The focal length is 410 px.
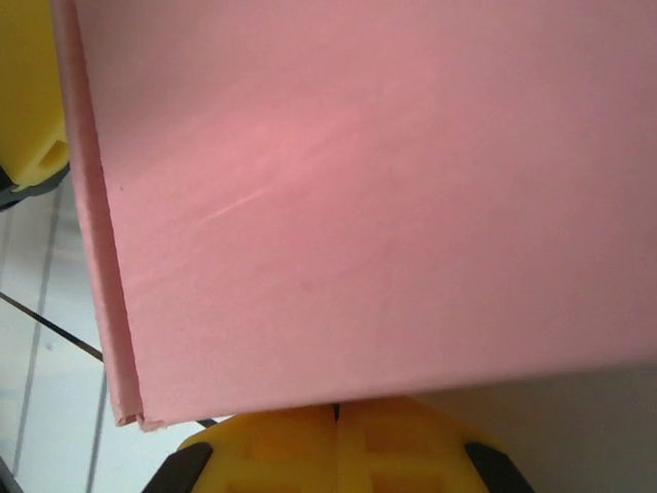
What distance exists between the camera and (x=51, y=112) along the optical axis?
0.357 ft

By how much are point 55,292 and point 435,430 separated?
24.6 cm

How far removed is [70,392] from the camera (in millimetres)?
210

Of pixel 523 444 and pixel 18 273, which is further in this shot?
pixel 18 273

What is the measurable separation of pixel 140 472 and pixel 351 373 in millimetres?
149

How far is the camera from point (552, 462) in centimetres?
7.6

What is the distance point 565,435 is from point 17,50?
155mm

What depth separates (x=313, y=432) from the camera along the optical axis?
2.62 inches

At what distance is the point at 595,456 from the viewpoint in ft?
0.234

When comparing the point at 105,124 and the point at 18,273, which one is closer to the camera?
the point at 105,124

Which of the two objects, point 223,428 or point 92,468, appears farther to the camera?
point 92,468

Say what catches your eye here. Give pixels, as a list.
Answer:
- pink box panel [359,195]

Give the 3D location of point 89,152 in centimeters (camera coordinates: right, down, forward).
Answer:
(-4.7, -1.9, 7.9)

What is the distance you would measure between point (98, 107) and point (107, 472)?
0.558ft

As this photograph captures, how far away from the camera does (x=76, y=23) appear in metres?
0.079

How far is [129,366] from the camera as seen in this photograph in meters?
0.077

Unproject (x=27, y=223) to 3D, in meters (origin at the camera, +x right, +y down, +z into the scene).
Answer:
(-0.212, -0.019, 0.283)

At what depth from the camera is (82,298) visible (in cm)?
21.3
